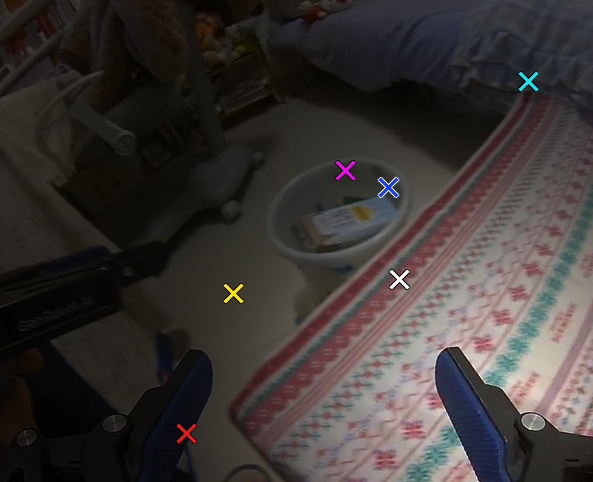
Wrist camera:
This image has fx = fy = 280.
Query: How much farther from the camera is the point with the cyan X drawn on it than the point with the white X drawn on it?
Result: About 8.3 cm
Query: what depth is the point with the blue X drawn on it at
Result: About 42.3 cm
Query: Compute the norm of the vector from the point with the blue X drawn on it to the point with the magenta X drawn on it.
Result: About 8.1 cm
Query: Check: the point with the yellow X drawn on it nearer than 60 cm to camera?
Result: No
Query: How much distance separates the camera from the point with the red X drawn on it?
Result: About 7.8 cm
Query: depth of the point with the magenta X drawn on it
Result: About 47.4 cm
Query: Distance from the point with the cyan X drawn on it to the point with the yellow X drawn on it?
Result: About 85.2 cm
